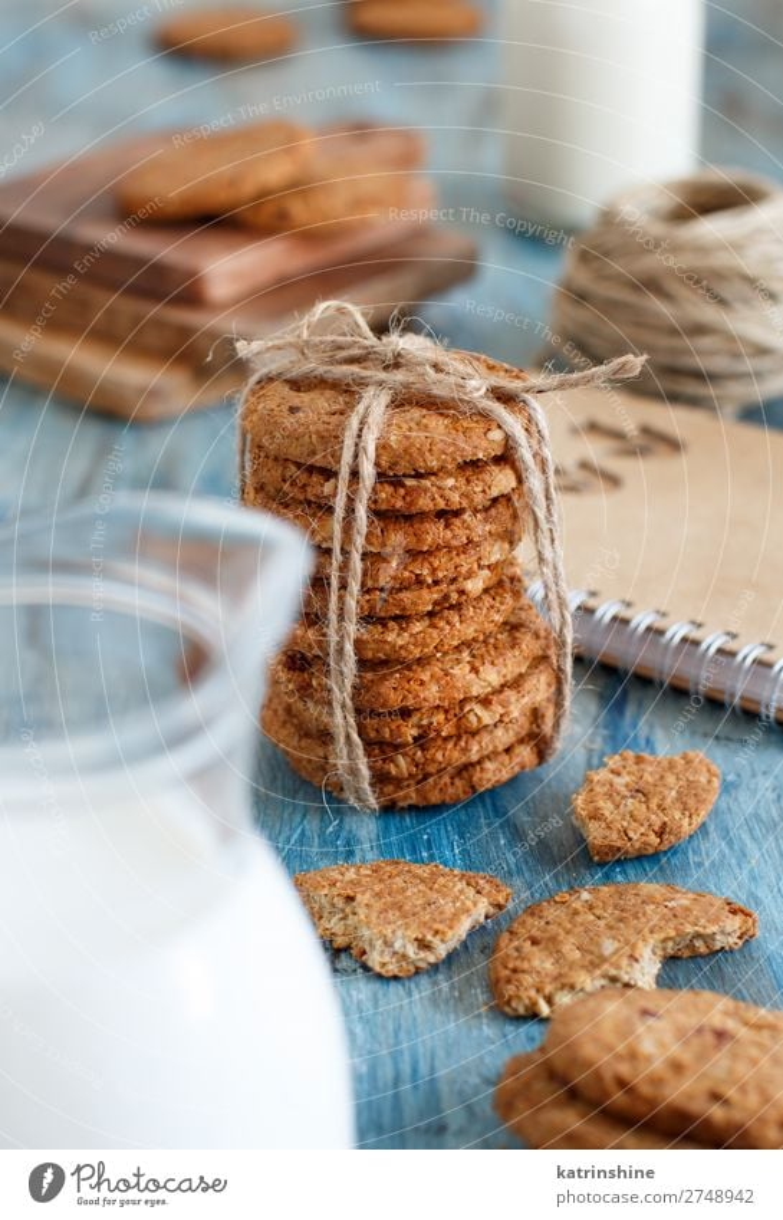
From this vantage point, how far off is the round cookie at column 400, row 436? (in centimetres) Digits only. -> 47.7
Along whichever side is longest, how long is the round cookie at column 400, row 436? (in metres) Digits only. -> 0.063
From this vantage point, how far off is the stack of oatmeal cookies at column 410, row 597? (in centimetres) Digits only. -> 48.7
